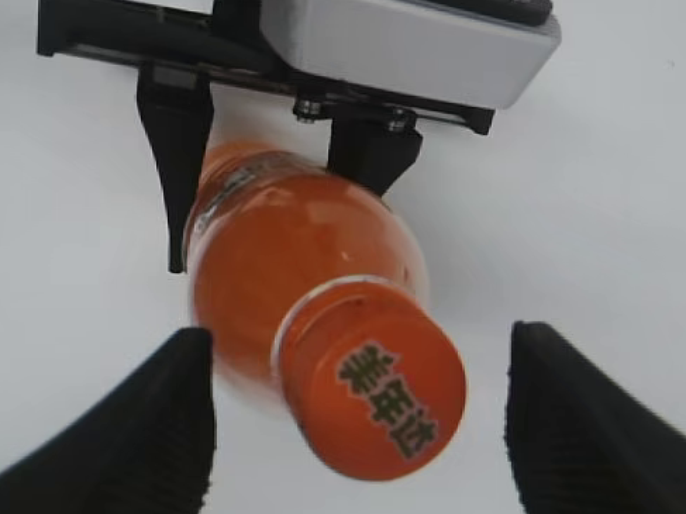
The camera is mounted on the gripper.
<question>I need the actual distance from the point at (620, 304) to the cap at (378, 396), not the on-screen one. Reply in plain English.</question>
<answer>Straight-line distance, the point at (620, 304) to the cap at (378, 396): 32.4 cm.</answer>
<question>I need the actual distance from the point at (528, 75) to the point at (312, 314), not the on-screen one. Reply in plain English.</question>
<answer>Straight-line distance, the point at (528, 75) to the point at (312, 314): 9.7 cm.</answer>
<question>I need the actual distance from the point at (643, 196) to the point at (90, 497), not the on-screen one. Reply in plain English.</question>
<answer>Straight-line distance, the point at (643, 196) to the point at (90, 497): 37.8 cm.</answer>
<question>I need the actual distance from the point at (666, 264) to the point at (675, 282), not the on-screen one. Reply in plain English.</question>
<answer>Straight-line distance, the point at (666, 264) to the point at (675, 282): 1.3 cm.</answer>
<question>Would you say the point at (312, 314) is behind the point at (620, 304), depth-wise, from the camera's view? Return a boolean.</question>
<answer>false</answer>
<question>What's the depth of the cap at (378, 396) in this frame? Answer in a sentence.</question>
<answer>From the viewpoint of this photo, the cap at (378, 396) is 11.5 cm away.</answer>
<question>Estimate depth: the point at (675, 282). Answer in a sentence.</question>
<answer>The range from the camera to the point at (675, 282) is 40.4 cm.</answer>
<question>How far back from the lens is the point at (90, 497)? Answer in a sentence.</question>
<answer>The camera is separated from the point at (90, 497) by 7.3 cm.</answer>
